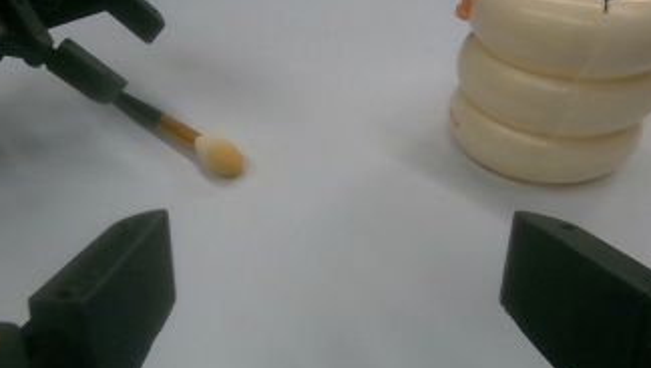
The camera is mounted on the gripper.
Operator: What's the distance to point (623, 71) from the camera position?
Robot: approximately 0.201 m
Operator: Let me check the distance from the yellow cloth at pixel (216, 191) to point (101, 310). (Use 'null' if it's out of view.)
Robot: null
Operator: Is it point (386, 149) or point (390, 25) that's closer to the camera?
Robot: point (386, 149)
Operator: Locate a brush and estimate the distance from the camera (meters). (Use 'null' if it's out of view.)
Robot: (193, 143), 0.279 m
